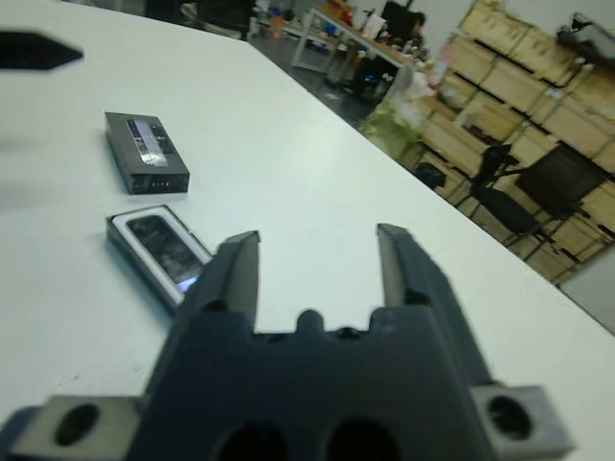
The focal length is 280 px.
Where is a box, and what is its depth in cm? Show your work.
Location: (152, 168)
Edges: (117, 163), (171, 141)
Size in the image = √((171 - 117)² + (163 - 141)²) = 58 px
Physical size ≈ 6.0 cm
Depth = focal length × physical size / size in the image = 280 × 6.0 / 58 = 29.0 cm
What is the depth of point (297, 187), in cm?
40.2
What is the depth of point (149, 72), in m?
0.46
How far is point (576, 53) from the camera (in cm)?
198.1
